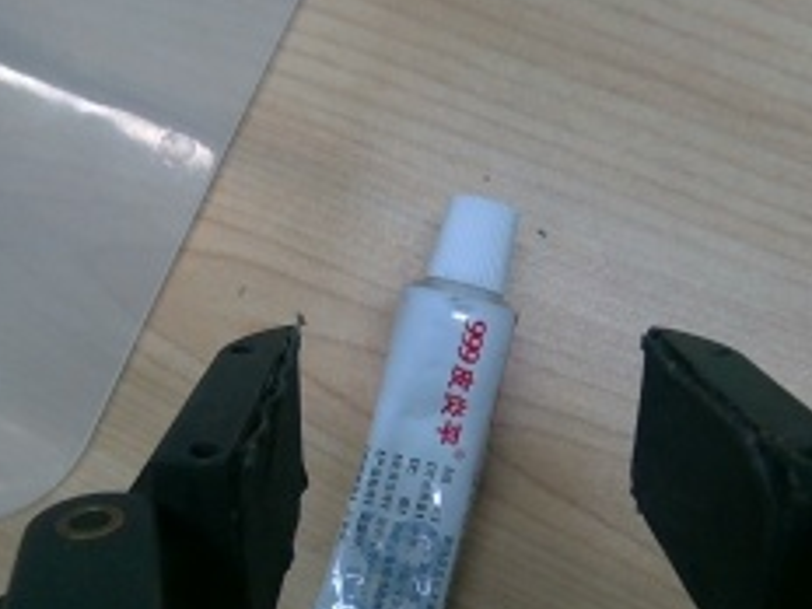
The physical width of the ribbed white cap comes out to thirteen millimetres.
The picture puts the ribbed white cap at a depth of one hundred forty-two millimetres.
